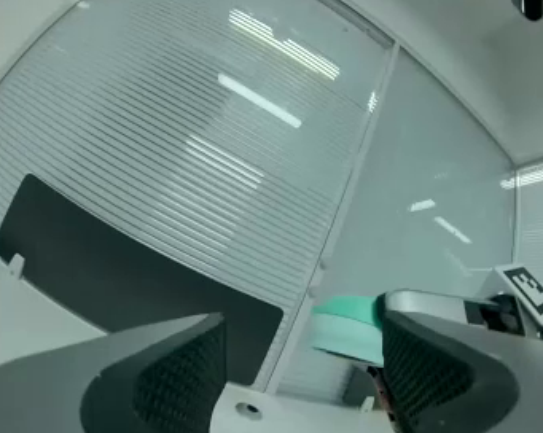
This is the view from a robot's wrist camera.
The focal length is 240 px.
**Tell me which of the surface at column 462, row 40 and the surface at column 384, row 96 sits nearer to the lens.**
surface at column 384, row 96

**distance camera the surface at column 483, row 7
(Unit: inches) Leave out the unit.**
42.7

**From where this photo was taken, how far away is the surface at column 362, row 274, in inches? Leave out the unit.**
30.3

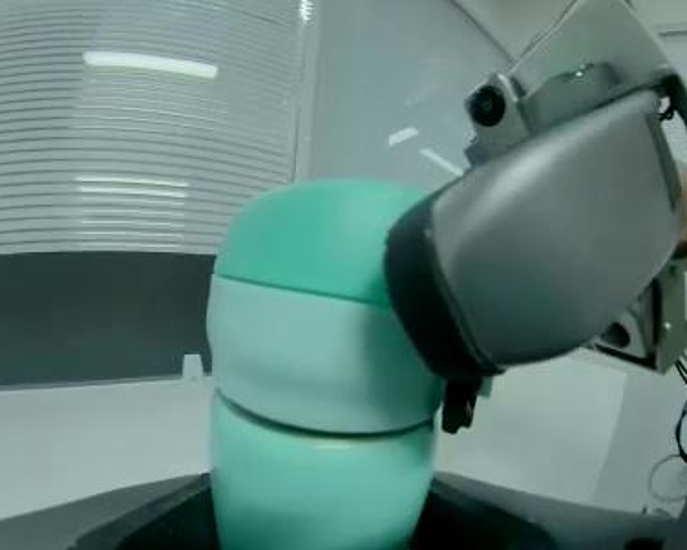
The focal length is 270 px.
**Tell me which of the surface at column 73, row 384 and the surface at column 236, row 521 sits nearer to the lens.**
surface at column 236, row 521

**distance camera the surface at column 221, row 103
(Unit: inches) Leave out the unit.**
21.6

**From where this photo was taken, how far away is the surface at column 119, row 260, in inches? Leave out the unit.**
16.1

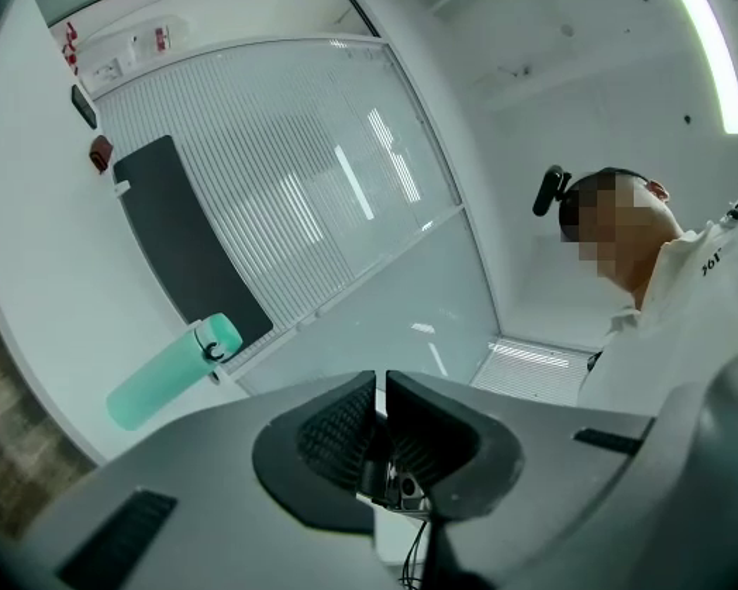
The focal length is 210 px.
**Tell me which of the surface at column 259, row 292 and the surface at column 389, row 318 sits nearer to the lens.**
surface at column 259, row 292

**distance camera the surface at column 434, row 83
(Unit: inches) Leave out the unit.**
41.2

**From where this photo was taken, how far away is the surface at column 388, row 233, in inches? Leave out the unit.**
40.2

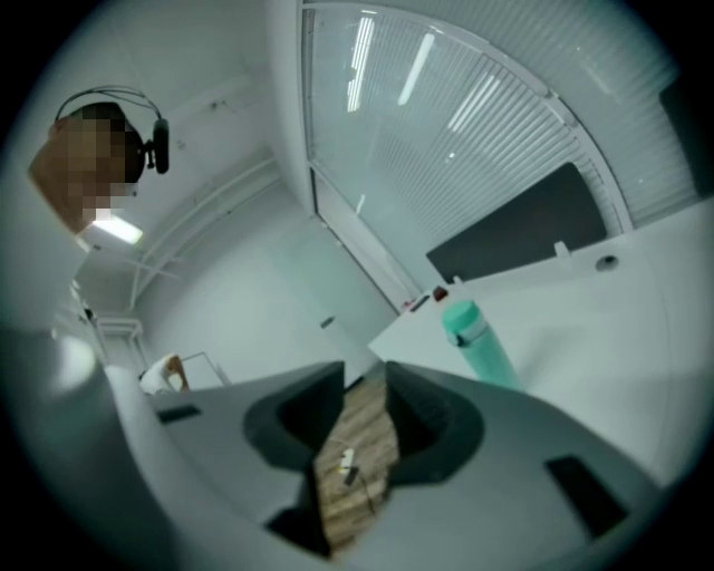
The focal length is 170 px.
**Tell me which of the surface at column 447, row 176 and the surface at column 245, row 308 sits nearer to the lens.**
surface at column 447, row 176

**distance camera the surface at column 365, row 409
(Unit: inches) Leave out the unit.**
63.1

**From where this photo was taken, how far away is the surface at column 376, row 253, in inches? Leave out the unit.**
103.2

